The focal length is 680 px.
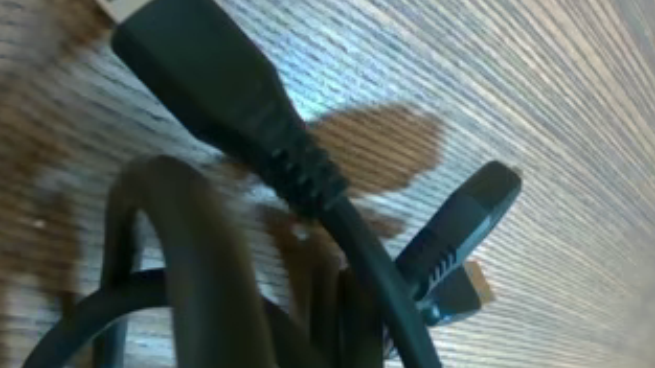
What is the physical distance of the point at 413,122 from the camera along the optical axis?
0.525 ft

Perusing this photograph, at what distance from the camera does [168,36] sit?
96mm

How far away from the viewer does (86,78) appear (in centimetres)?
10.5

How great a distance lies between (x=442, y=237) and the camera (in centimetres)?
14.1

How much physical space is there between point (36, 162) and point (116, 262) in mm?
20

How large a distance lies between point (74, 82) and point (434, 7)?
78 millimetres

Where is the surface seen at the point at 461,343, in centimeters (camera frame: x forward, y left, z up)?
(22.6, -4.5, -5.4)

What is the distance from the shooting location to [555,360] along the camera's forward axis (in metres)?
0.296

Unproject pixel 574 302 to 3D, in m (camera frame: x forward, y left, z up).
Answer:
(0.279, -0.104, -0.050)

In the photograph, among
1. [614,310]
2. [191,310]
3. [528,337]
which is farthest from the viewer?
[614,310]

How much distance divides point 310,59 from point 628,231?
207mm

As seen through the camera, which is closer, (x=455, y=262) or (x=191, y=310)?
(x=191, y=310)

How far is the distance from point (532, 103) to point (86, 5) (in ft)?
0.424

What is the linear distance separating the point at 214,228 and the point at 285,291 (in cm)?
9.2

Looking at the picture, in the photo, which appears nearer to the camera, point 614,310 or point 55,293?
point 55,293

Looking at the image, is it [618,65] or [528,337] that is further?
[528,337]

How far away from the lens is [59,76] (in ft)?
0.334

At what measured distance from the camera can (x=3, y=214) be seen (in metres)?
0.105

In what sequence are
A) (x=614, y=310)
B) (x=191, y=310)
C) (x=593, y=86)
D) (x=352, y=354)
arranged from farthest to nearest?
(x=614, y=310) > (x=593, y=86) > (x=352, y=354) > (x=191, y=310)

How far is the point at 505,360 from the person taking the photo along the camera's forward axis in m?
0.258

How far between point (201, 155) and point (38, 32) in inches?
1.44

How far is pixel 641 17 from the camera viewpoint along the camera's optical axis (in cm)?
21.0

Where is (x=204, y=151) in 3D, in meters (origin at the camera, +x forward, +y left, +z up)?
(0.125, 0.022, 0.006)
